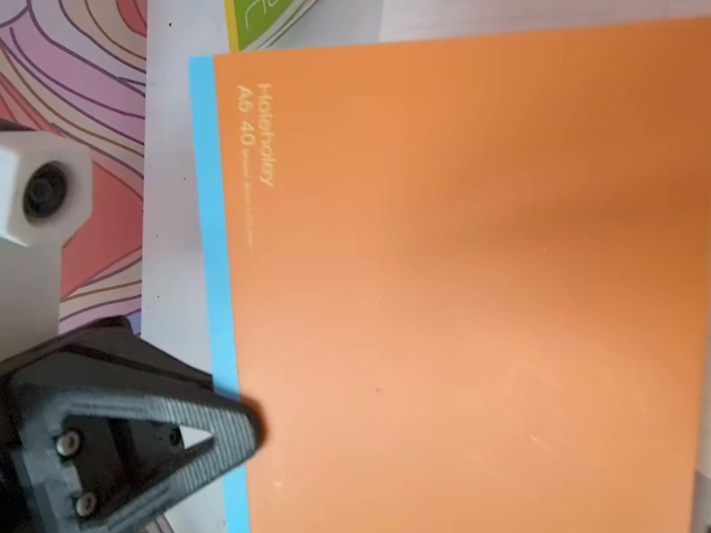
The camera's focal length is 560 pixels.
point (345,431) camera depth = 184 mm.
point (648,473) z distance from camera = 142 mm.
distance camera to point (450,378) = 169 mm.
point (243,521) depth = 211 mm.
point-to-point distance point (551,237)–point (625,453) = 59 mm.
